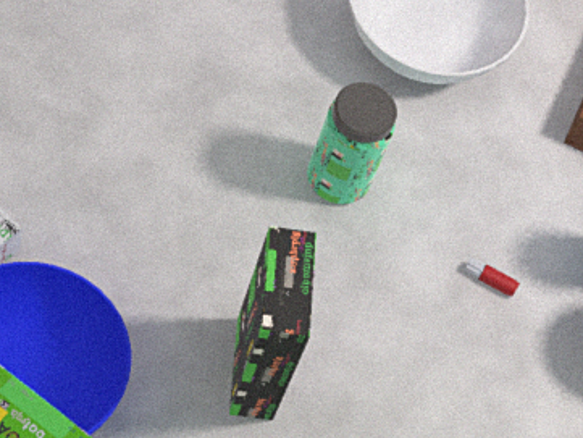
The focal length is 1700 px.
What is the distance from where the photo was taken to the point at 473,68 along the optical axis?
5.401ft

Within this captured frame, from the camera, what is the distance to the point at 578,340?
5.077 ft

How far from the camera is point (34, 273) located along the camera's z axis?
1.434m

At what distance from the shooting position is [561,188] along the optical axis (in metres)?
1.623

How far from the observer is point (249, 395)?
1.412 meters

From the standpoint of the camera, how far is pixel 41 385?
1430 mm
